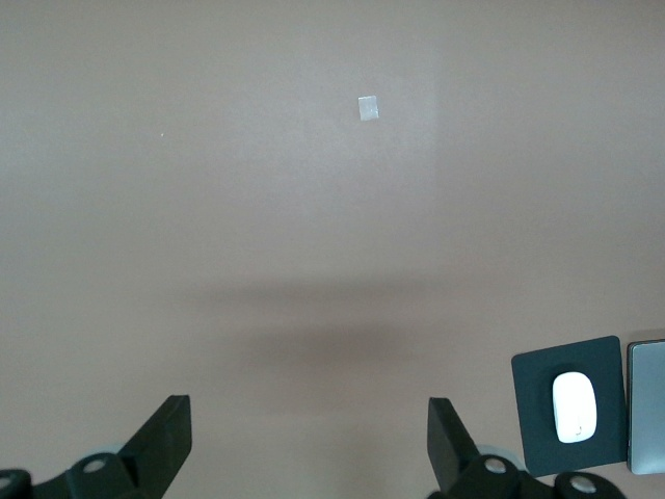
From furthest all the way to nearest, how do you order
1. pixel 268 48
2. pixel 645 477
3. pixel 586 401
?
pixel 645 477 > pixel 586 401 > pixel 268 48

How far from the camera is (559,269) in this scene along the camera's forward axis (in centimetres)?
57.0

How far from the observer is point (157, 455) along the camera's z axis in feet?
0.404

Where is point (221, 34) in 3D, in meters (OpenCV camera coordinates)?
(-0.148, -0.285, 0.520)

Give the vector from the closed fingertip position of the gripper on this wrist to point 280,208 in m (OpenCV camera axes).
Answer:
(-0.066, -0.125, 0.390)

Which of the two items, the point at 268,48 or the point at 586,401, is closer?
the point at 268,48

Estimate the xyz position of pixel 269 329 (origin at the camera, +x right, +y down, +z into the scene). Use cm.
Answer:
(-9.5, 10.8, 57.9)

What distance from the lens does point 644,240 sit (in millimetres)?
565

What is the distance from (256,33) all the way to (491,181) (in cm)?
37.0

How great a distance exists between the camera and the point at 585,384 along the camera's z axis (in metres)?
0.578

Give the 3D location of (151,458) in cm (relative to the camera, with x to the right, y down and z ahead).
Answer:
(-5.5, 6.1, 11.9)

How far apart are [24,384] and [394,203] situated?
23.64 inches

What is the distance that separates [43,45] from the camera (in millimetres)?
520

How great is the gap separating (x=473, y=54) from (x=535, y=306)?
35.8 cm

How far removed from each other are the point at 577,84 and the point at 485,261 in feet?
0.864

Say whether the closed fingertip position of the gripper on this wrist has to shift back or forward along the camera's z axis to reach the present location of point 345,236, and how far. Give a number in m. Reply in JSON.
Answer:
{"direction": "forward", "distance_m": 0.396}

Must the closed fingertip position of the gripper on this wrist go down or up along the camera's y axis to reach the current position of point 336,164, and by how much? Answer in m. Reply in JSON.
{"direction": "up", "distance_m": 0.183}

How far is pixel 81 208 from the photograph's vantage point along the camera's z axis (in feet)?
1.808

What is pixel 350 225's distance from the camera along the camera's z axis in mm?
559

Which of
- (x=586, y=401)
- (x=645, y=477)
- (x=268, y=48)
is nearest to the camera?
(x=268, y=48)

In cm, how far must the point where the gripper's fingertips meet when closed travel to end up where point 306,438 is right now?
49.2

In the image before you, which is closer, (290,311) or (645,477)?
(290,311)

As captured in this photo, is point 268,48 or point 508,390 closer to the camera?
point 268,48

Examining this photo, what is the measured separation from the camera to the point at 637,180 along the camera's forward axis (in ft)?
1.812

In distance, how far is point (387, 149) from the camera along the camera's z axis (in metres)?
0.544

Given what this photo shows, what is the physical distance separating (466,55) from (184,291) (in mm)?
500

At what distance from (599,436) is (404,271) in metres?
0.395
